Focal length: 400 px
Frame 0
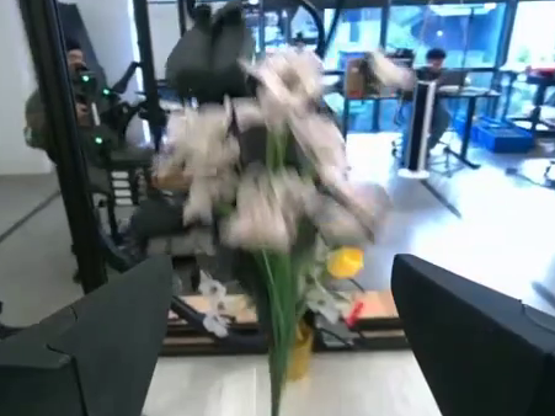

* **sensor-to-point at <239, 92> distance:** 0.263 m.
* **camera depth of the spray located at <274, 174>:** 0.243 m.
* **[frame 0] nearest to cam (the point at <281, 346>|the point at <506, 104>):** The point at <281, 346>.
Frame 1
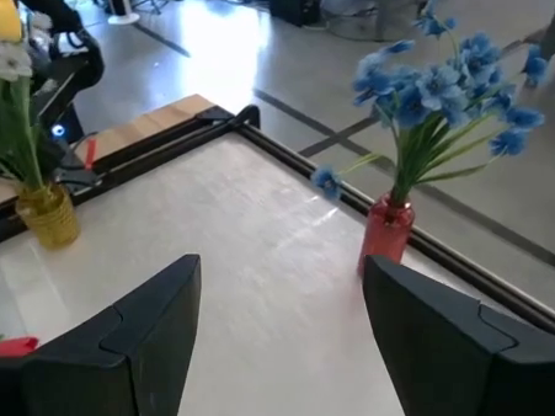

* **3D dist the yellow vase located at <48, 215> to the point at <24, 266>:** 0.086 m.
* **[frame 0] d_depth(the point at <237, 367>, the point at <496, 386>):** 0.626 m.
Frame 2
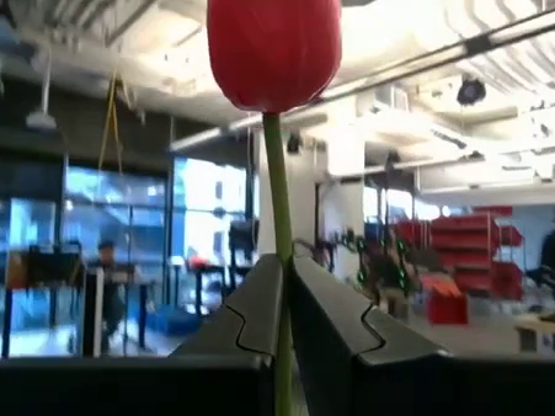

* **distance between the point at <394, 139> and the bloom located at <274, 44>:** 5.799 m.
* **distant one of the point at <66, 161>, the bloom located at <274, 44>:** The point at <66, 161>.
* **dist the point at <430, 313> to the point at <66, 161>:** 4.799 m.
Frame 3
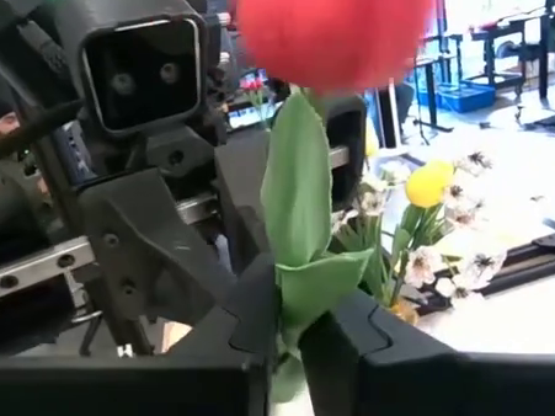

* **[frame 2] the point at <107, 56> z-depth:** 3.664 m.
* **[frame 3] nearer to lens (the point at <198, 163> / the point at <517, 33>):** The point at <198, 163>.
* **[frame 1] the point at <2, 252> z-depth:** 0.568 m.
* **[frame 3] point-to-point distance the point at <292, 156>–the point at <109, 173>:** 0.096 m.
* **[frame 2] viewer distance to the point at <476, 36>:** 2.237 m.
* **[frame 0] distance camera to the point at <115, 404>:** 0.070 m.
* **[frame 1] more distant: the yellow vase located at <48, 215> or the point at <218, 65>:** The point at <218, 65>.
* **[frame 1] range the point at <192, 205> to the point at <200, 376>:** 0.287 m.
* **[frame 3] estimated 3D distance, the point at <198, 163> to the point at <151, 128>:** 0.023 m.
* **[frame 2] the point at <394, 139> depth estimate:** 5.592 m.
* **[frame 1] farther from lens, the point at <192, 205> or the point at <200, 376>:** The point at <192, 205>.
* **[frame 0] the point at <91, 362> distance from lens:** 0.060 m.
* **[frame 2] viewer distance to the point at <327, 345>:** 0.072 m.
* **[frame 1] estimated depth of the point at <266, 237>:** 0.598 m.
